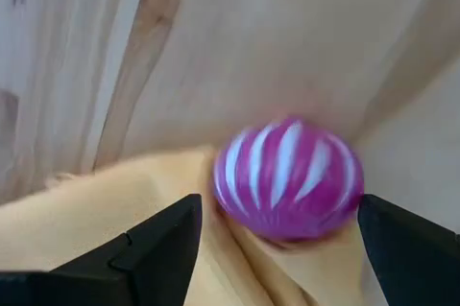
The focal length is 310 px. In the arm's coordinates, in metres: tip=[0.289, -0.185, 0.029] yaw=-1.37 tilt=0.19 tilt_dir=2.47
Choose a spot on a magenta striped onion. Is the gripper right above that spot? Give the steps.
Magenta striped onion: pixel (289, 173)
Going straight down, the gripper lands at: (287, 211)
Offset right in the image ≈ 0.000 m
Offset up in the image ≈ 0.013 m
Image right, in the arm's axes = (cos(yaw), sin(yaw)) = (cos(-1.37), sin(-1.37)) = (0.199, -0.980)
Image up, in the arm's axes = (-sin(yaw), cos(yaw)) = (0.980, 0.199)
Move = offset right × image right + offset up × image up = 0.000 × (0.199, -0.980) + 0.013 × (0.980, 0.199) = (0.013, 0.003) m
New position = tip + move = (0.289, -0.185) + (0.013, 0.003) = (0.302, -0.182) m
Distance to move = √(0.013² + 0.003²) = 0.013 m
Lined up (within 0.02 m)? 0.013 < 0.02, so yes
